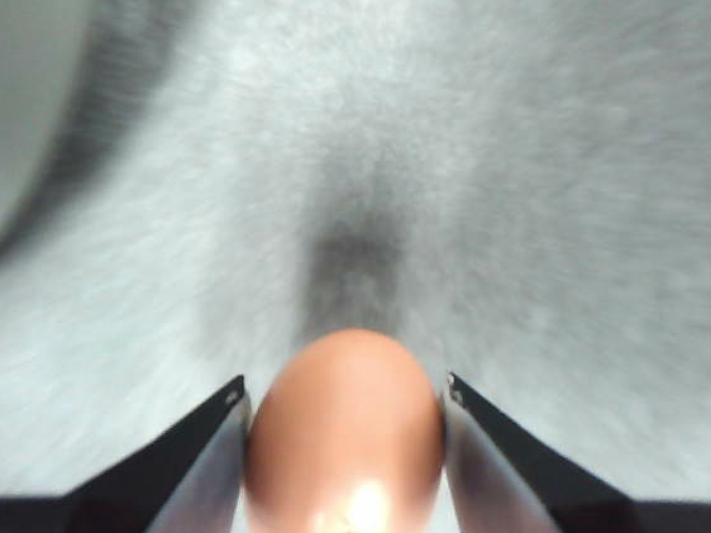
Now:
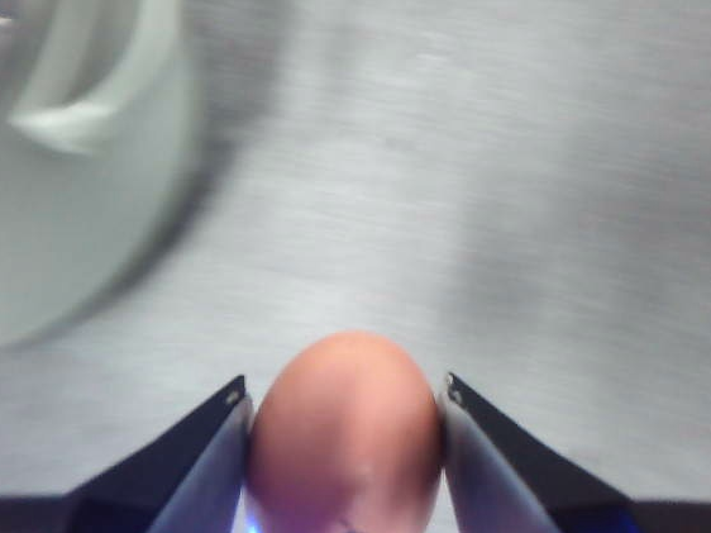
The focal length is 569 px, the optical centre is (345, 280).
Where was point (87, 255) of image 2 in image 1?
out of view
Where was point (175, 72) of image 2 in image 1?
out of view
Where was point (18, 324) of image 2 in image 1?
out of view
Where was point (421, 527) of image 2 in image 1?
moved
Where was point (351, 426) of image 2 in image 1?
moved
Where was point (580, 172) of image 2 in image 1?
out of view
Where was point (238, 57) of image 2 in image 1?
out of view
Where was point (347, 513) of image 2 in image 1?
moved
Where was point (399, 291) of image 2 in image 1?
[490, 278]
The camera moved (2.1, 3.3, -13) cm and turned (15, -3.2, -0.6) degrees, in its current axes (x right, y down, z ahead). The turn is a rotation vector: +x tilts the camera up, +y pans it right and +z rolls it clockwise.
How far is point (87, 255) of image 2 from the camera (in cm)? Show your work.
In image 1: out of view, so can't triangulate
Depth by eye: about 23.2 cm
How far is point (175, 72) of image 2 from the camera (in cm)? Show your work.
In image 1: out of view, so can't triangulate
Depth by eye: about 24.5 cm
